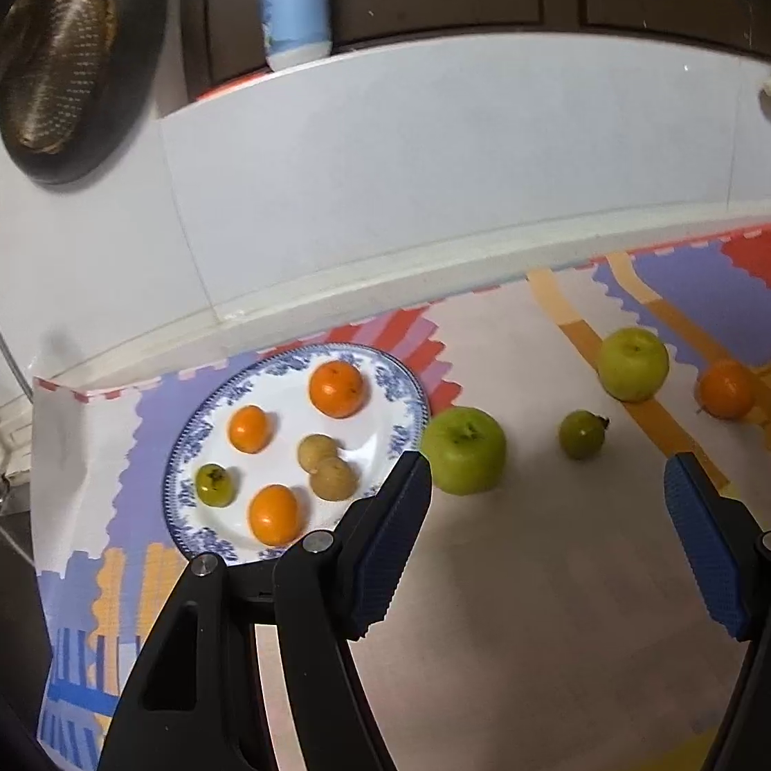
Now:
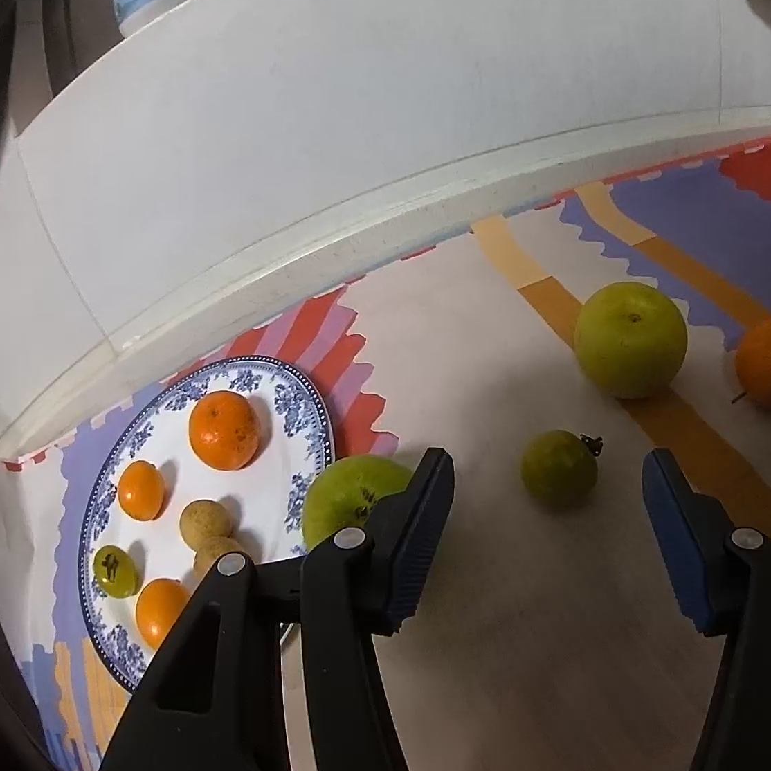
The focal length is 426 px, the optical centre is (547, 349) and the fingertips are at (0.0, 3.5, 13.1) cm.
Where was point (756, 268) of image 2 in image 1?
[732, 328]
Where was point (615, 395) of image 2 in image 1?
[618, 397]
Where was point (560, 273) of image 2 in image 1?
[589, 318]
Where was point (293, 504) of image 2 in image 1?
[395, 442]
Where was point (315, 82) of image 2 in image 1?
[427, 150]
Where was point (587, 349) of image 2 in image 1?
[604, 366]
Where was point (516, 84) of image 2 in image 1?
[573, 172]
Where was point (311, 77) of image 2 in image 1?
[425, 145]
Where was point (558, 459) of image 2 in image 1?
[581, 428]
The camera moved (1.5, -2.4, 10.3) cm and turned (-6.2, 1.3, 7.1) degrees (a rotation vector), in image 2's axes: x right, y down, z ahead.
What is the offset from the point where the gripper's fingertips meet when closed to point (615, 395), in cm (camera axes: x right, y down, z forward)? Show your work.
Match in image 1: (618, 397)
Lens distortion: small
With the camera's turn undone = (618, 397) rotated by (6.2, -1.3, -7.1) degrees = (610, 342)
Disparity in y = 342 - 395 = -53 px
Pixels from centre = 342 - 349 = -7 px
Depth = (focal length * move down - pixels from centre * move ahead) / disparity = (426 * (-2.4) - (-7) * 10.3) / (-53) = (-1022.4 - (-72.1)) / (-53) = -950.3 / (-53) = 17.9 cm
Right of the camera = (x - centre x) * depth / focal length = (615 - 547) * 17.9 / 426 = 2.9 cm
Down from the camera = (y - centre y) * depth / focal length = (395 - 349) * 17.9 / 426 = 1.9 cm
From the fingertips = (right, down, depth) - fingertips = (2.9, 1.9, 17.9) - (0.0, 3.5, 13.1) = (2.9, -1.6, 4.8) cm
Is that point where the fingertips would close? no
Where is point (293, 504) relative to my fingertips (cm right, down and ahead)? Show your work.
Match in image 1: (395, 442)
Lens distortion: too large to triangulate
Depth ~ 15.2 cm
Right of the camera ~ -11.0 cm
Down from the camera ~ 6.7 cm
From the fingertips = (right, down, depth) - fingertips = (-11.0, 6.7, 15.2) - (0.0, 3.5, 13.1) = (-11.0, 3.2, 2.1) cm
Is that point where the fingertips would close? no
